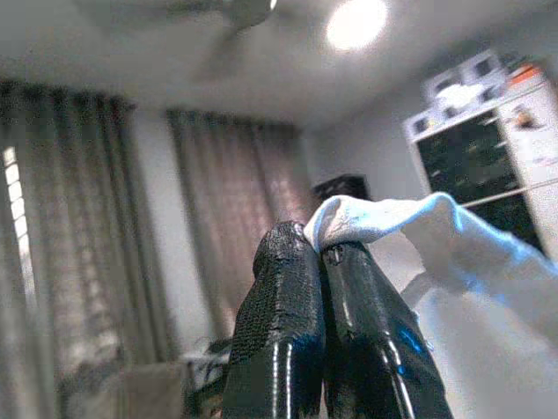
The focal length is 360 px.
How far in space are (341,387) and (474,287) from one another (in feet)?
0.265

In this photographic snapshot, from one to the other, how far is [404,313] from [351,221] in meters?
0.030

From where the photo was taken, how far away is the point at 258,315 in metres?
0.061

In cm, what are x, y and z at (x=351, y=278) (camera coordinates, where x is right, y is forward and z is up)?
(1.4, 7.0, -1.4)

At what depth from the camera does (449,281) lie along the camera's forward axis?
0.122 m

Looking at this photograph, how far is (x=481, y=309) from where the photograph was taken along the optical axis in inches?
4.75

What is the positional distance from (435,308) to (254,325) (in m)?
0.086

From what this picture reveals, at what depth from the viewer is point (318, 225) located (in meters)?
0.091

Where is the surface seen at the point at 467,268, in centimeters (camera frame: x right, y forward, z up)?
(6.3, 11.9, -2.0)

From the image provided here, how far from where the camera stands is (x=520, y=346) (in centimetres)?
11.4

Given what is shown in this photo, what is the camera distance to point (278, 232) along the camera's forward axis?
85 millimetres

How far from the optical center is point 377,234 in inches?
3.59

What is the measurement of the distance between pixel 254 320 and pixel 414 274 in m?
0.080

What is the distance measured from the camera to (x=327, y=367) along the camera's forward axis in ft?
0.210

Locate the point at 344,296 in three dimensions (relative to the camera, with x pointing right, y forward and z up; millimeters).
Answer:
(12, 68, -17)

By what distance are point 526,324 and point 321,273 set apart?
3.46 inches

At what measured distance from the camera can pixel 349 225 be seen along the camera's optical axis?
0.088m
